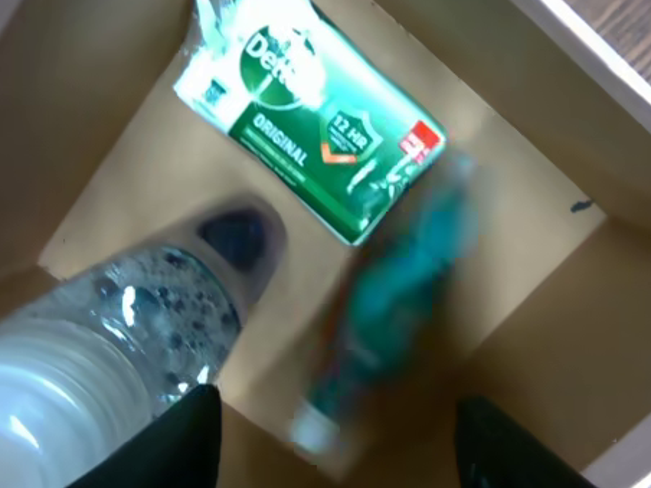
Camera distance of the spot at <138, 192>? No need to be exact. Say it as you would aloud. two hundred seven millimetres
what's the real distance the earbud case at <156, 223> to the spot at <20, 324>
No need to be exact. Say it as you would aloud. not in view
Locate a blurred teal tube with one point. <399, 292>
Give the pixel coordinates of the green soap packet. <304, 111>
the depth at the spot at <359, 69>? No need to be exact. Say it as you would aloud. one hundred sixty-one millimetres
